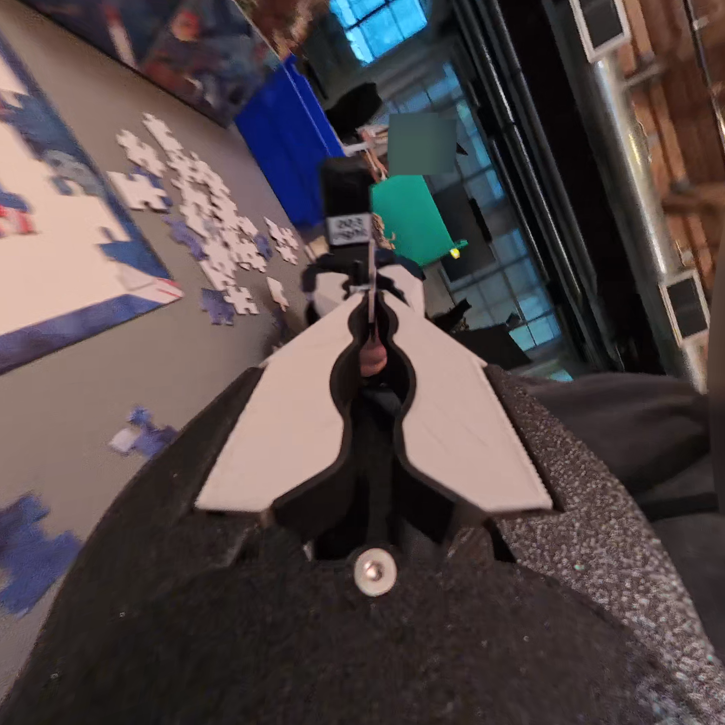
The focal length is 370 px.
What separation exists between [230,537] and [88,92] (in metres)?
0.357

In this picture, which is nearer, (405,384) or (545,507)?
(545,507)

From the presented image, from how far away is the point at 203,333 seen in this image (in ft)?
0.925

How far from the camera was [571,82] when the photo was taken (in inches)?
118.64

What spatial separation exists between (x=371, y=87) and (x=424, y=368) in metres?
3.537

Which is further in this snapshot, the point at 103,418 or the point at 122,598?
the point at 103,418

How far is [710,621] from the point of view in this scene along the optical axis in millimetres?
214

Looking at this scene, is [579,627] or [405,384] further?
[405,384]

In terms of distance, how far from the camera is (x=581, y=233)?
457.2 centimetres

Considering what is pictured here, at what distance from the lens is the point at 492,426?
0.079 m

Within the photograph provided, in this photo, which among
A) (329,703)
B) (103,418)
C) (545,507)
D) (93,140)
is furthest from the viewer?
(93,140)

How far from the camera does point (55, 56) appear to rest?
0.829ft

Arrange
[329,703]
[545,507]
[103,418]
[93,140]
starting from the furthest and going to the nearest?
[93,140]
[103,418]
[545,507]
[329,703]

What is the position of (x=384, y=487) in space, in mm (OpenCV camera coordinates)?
(26, 131, 416)

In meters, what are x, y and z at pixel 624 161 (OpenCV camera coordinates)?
(2.282, -1.750, 2.973)

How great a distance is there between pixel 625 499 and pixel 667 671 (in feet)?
0.082

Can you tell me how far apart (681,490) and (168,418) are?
37.0 cm

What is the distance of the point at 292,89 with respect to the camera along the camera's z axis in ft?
1.578

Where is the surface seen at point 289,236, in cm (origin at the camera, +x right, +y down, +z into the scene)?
(-10.2, -18.5, 52.9)

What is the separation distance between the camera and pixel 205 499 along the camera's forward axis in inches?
2.70

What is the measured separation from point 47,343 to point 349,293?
18.0cm

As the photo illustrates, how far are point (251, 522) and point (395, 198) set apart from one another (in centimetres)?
157.2

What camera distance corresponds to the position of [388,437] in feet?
1.621
